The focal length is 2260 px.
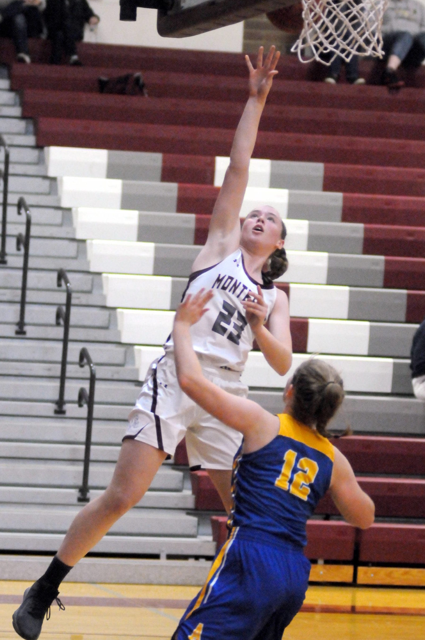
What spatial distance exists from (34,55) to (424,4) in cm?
488

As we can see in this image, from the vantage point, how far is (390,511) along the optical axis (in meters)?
13.5

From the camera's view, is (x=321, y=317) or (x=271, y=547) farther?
(x=321, y=317)

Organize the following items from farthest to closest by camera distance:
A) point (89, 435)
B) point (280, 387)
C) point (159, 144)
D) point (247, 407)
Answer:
point (159, 144) > point (280, 387) > point (89, 435) > point (247, 407)

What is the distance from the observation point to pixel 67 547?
7.43 m

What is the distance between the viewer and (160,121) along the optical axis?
18655 mm

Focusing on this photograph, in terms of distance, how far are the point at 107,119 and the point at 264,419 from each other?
12.9 metres

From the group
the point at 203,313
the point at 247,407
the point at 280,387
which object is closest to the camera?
the point at 247,407

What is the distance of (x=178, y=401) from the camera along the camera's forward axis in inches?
292

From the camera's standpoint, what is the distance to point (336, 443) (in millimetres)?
13708

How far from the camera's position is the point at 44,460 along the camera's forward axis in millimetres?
13515

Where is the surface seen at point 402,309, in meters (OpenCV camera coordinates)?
(1.36, -0.08, 16.09)

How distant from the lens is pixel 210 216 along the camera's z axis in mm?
16657

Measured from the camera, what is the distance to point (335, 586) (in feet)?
41.3

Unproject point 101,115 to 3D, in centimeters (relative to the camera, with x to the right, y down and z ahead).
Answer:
(-91, -168, 1854)

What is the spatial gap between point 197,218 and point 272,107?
2.86 m

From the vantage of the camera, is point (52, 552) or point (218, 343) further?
point (52, 552)

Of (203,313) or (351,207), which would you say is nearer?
(203,313)

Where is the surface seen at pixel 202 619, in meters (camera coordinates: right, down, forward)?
(-0.03, 0.75, 5.68)

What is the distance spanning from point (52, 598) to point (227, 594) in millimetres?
1845

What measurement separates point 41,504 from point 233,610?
23.9ft

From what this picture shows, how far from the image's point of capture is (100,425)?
14.1 metres

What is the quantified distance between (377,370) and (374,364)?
5 cm
